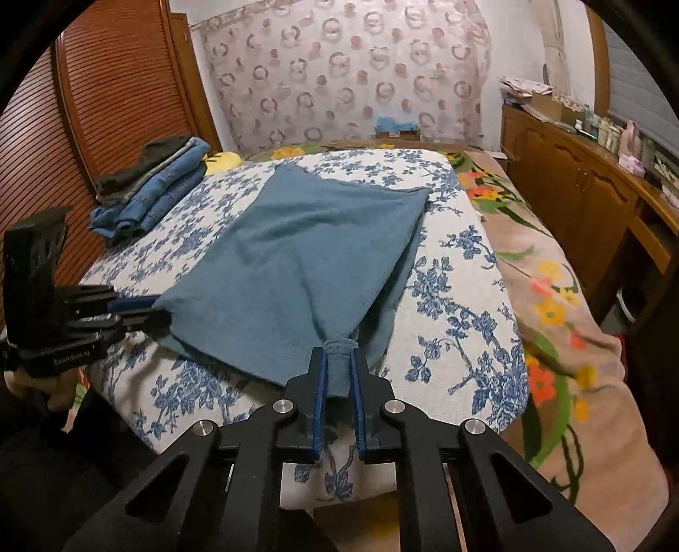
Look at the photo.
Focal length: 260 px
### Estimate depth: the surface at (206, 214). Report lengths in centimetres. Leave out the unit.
38.9

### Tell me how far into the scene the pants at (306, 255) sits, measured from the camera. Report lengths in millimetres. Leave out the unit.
245

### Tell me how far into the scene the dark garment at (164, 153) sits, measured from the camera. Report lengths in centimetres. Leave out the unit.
43.5

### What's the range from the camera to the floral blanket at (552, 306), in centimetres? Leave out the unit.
45.7

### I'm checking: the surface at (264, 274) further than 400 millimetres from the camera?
No.

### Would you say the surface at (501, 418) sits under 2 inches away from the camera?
No.

